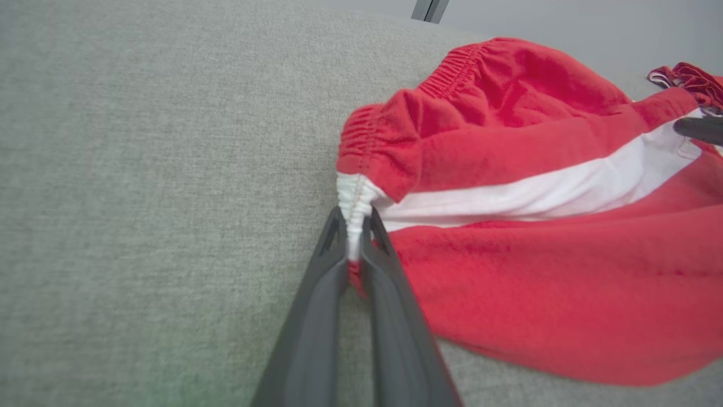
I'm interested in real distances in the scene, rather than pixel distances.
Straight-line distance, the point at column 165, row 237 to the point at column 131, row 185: 3 centimeters.
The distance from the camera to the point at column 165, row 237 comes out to 10 centimeters.
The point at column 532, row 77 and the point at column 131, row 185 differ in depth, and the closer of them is the point at column 131, row 185.
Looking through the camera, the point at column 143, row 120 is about 12 centimeters away.
